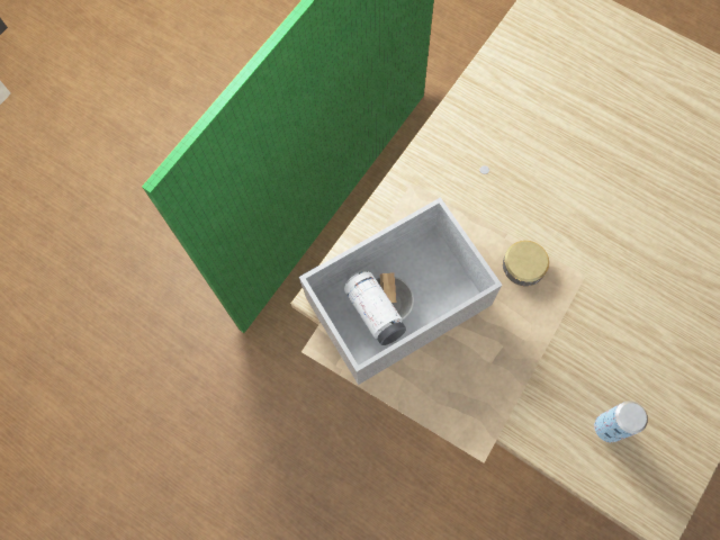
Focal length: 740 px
Please tell me the depth of the can at <621, 422> as seen from the camera. Answer in m. Just the number. 1.21
Less than 1 metre from the camera: is that where the block at <388, 286> is? no
Which of the two, point <375, 180> or the jar at <375, 307>, is further from the camera? point <375, 180>
From where this photo was taken, how far away is point <19, 376>, in m? Just the number. 2.20
Tell me how far it is between the can at <621, 422> and the block at <388, 286>. Answer in m. Just the number. 0.47
Not the pixel distance, the real one: how far is point <387, 419> from the jar at <375, 307>, in m? Just the number. 0.89
From point <19, 376>, how far is point <369, 287>, in m? Just the number. 1.37
I'd like to know the distance between point <504, 205> and point <375, 180>. Answer in m. Just the number. 0.94
